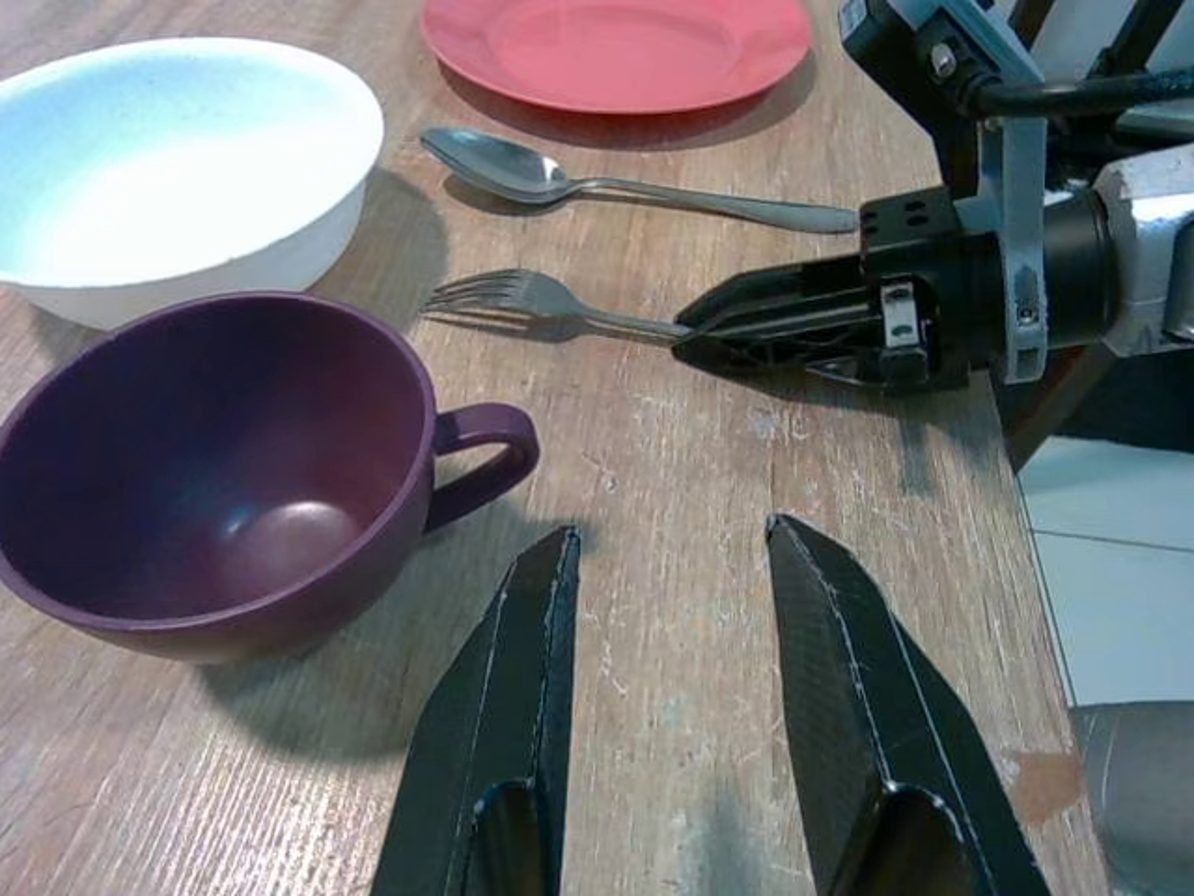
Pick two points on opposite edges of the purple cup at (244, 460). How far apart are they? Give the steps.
Physical size: about 9.5 cm
Opposite edges: (55, 617), (397, 335)
Apparent size = sqrt((397 - 55)^2 + (617 - 335)^2) = 443 px
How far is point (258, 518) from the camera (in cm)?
22.0
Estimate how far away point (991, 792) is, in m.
0.07
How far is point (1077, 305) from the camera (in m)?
0.22
